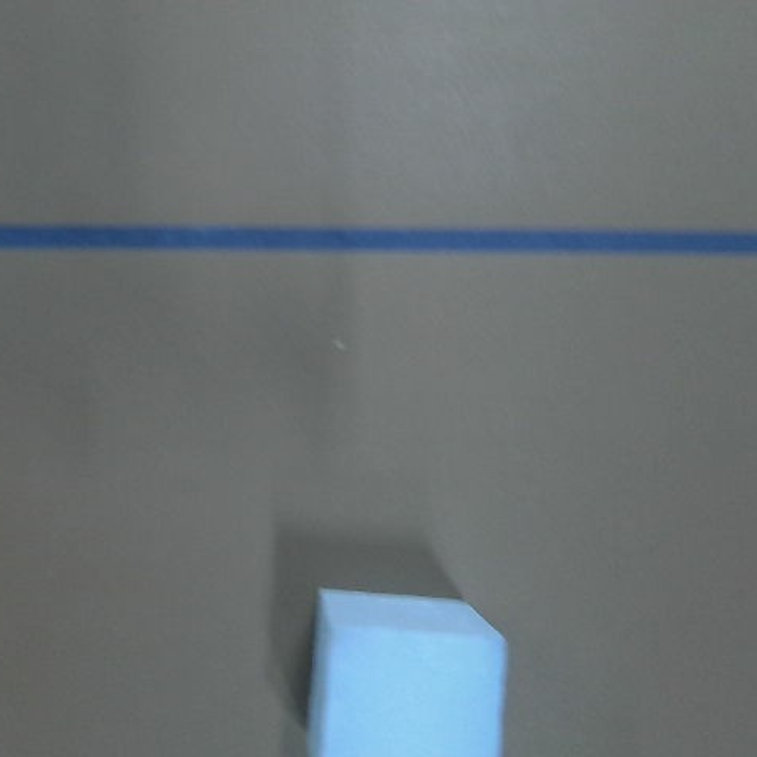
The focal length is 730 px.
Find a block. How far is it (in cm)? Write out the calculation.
Location: (410, 669)
Edge pixels: (315, 672), (504, 683)
Apparent span = √((504 − 315)² + (683 − 672)²) = 189 px
True span ≈ 6.6 cm
Depth = focal length × true span / apparent span = 730 × 6.6 / 189 = 25.5 cm
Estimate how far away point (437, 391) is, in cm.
31.3
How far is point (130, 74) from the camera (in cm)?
31.6
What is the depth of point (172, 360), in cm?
31.0
